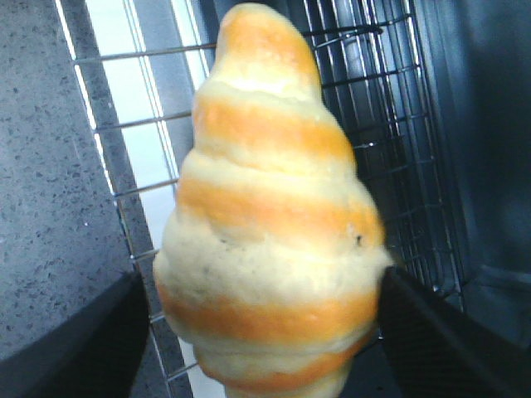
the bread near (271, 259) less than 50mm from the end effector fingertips yes
